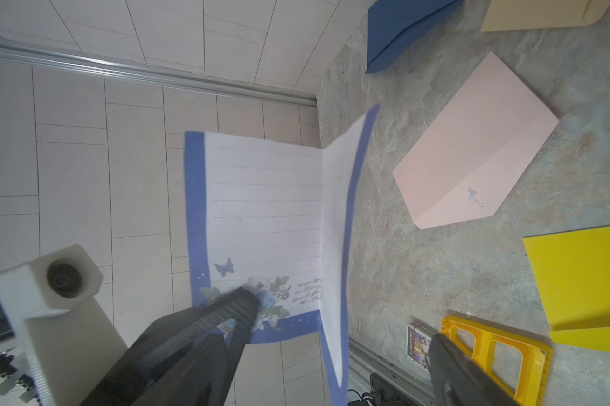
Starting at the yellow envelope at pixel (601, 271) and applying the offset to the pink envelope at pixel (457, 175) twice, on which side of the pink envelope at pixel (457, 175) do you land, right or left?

left

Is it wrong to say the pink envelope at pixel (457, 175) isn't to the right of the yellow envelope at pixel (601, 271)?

no

